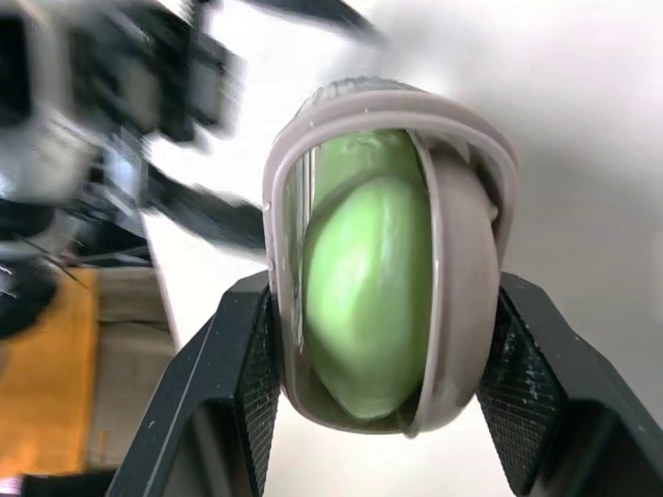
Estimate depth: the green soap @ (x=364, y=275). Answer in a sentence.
The scene depth at the green soap @ (x=364, y=275) is 6.0 centimetres.
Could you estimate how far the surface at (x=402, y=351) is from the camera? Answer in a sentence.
The surface at (x=402, y=351) sits 6.3 centimetres from the camera.
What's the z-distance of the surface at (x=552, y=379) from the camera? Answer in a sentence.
The scene depth at the surface at (x=552, y=379) is 5.7 centimetres.
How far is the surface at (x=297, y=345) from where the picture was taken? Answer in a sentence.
In this image, the depth of the surface at (x=297, y=345) is roughly 7.5 centimetres.
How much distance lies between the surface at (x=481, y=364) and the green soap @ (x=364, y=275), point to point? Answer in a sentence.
In the real scene, the surface at (x=481, y=364) and the green soap @ (x=364, y=275) are separated by 2.6 centimetres, point to point.
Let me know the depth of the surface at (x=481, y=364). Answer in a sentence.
The camera sees the surface at (x=481, y=364) at a depth of 6.6 centimetres.
